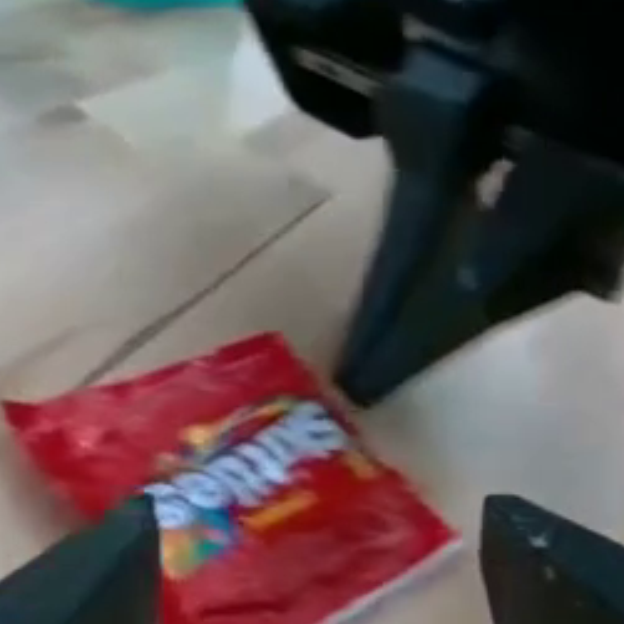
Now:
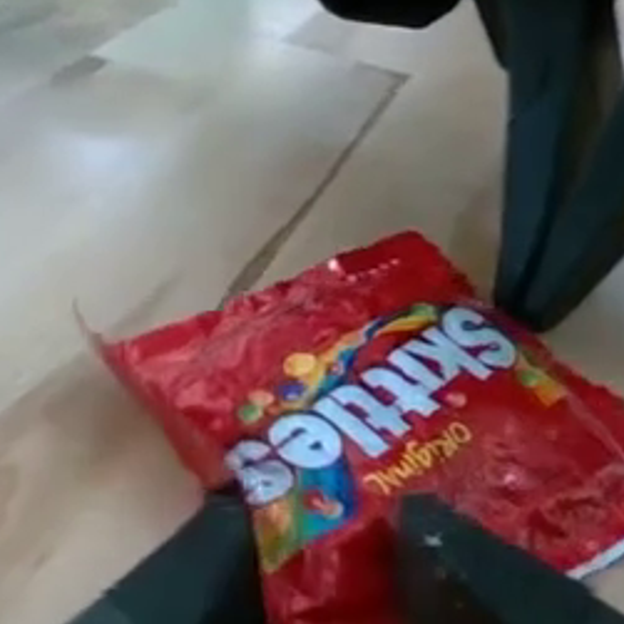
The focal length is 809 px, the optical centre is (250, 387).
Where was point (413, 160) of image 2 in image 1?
[307, 273]
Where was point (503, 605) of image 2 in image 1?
on the gripper
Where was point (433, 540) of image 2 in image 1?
on the gripper
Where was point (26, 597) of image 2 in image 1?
out of view
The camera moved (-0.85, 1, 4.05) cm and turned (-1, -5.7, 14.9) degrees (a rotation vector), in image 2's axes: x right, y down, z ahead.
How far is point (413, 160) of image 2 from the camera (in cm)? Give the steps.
Match in image 1: (307, 273)
Lens distortion: small
Without the rotation = (307, 273) rotated by (1, 5.7, -14.9) degrees = (354, 236)
Disparity in y = 236 - 160 = 76 px
Pixels from centre = 236 - 387 = -151 px
Depth = (focal length × move down - pixels from centre × move ahead) / disparity = (809 × 1 - (-151) × 4.05) / 76 = (809 - (-611.55)) / 76 = 1420.55 / 76 = 18.7 cm
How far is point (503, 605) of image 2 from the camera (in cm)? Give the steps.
Match in image 1: it moves with the camera, so can't triangulate
Depth by eye ≈ 7.3 cm
